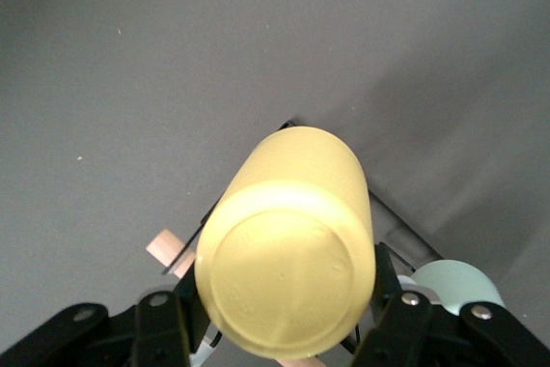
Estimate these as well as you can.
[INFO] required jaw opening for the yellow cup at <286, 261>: 58 mm
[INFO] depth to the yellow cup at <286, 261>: 117 mm
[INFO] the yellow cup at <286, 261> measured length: 88 mm
